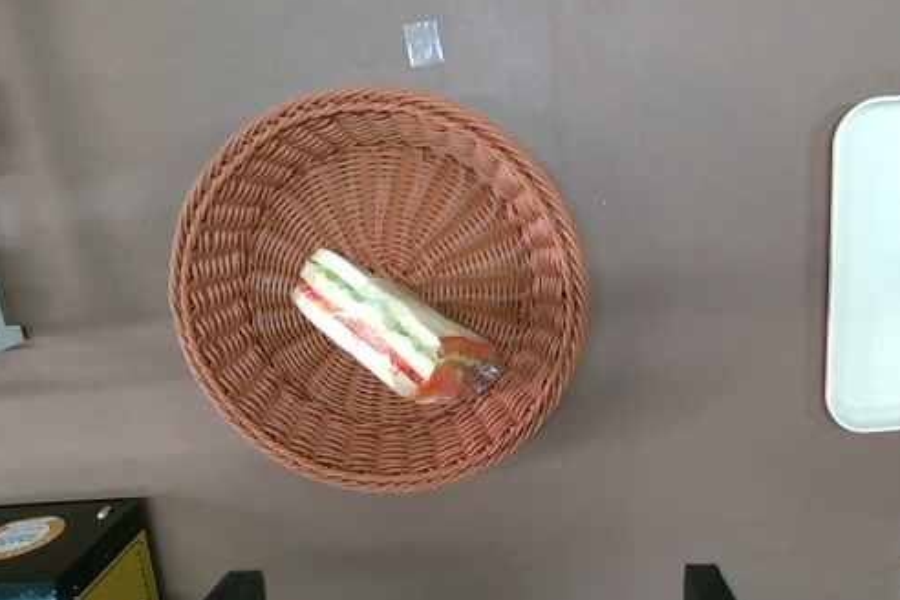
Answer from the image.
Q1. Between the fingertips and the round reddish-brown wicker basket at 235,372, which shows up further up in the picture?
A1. The round reddish-brown wicker basket at 235,372

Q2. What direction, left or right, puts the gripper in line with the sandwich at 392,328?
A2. Left

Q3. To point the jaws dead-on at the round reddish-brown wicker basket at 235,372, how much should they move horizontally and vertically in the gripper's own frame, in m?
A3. Left by 0.202 m, down by 0.049 m

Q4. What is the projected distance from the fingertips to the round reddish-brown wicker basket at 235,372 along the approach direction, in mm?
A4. 366 mm

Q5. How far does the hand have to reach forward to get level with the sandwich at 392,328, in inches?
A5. 11.9 in

